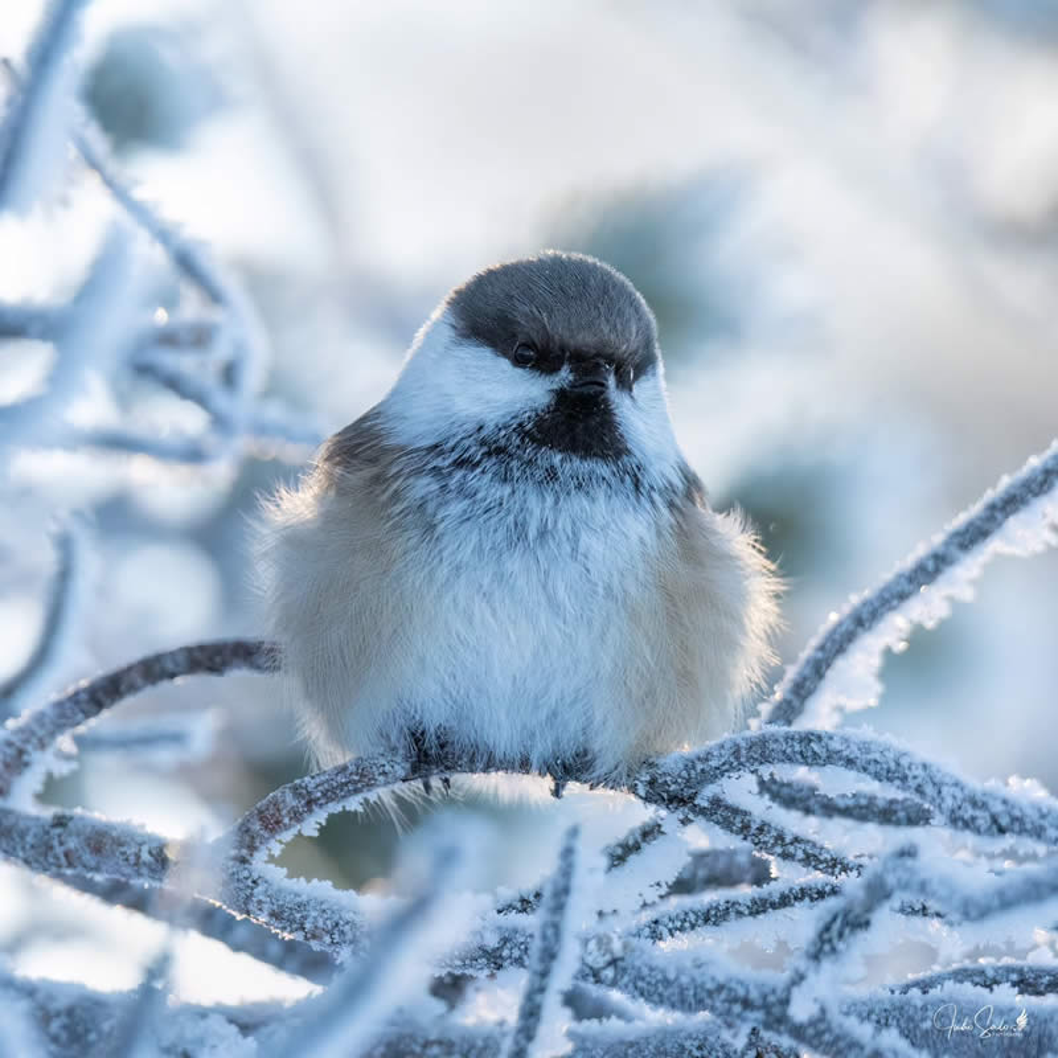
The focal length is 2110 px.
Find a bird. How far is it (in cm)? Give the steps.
Pixel: (519, 548)
Opposite edges: (483, 766), (566, 254)
Size in the image = sqrt((566 - 483)^2 + (766 - 254)^2) = 519 px
Physical size: about 7.6 cm
Depth = focal length * physical size / size in the image = 2110 * 7.6 / 519 = 30.9 cm
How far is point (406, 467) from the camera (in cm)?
31.4
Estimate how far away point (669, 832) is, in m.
0.26
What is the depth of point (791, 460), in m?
0.36
